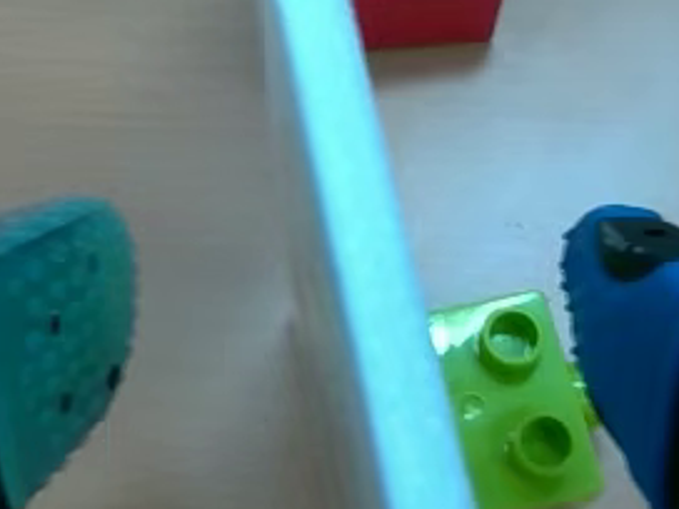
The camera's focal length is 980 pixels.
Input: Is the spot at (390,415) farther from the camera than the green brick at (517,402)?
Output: no
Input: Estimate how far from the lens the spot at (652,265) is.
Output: roughly 0.112 m
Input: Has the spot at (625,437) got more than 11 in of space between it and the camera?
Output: no
